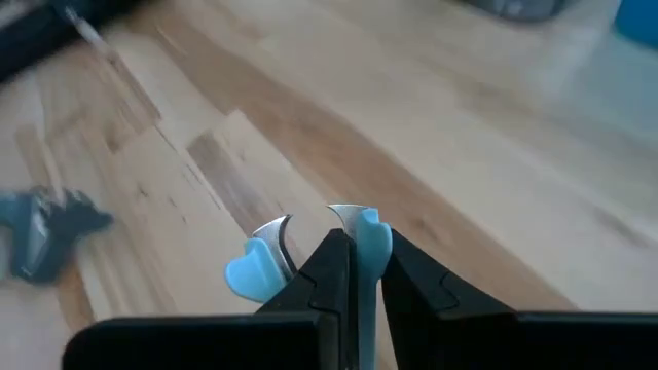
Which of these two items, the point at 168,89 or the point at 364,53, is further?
the point at 168,89

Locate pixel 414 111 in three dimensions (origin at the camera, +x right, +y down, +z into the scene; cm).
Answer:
(4.7, -4.3, 19.6)

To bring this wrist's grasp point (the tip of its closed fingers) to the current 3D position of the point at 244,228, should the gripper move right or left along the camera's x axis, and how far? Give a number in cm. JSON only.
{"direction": "left", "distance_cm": 6.1}

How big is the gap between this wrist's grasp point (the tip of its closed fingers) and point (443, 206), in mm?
70

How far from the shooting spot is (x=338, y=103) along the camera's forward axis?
0.212 metres

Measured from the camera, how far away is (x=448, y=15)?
23.0 cm

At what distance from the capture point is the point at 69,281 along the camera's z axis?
0.627ft

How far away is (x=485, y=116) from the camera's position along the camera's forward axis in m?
0.184

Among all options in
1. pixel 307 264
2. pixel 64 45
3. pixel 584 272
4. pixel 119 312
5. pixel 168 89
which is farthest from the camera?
pixel 64 45

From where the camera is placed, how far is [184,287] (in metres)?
0.173

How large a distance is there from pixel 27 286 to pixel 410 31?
0.958 ft

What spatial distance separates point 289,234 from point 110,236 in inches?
4.57

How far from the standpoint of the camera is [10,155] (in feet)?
0.862

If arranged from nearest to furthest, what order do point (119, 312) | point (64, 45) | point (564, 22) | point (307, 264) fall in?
point (307, 264) → point (119, 312) → point (564, 22) → point (64, 45)

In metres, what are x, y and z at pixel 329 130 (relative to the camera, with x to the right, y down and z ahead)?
(-0.004, -0.033, 0.203)

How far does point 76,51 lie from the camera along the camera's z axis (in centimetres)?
32.0

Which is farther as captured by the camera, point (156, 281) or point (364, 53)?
point (364, 53)

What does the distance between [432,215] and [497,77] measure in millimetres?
98

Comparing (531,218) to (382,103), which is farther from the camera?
(382,103)

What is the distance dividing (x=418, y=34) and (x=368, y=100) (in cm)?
6.5

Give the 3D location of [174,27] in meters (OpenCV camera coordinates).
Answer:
(-0.148, -0.145, 0.303)

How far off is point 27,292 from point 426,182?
23.9 cm

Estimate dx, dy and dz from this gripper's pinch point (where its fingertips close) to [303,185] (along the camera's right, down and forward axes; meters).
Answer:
(-0.028, -0.018, 0.079)

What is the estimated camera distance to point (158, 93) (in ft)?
0.853

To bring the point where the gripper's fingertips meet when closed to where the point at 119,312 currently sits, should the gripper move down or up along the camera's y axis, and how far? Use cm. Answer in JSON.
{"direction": "down", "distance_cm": 4.9}

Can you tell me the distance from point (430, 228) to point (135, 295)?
159 mm

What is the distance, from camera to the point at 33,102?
0.294m
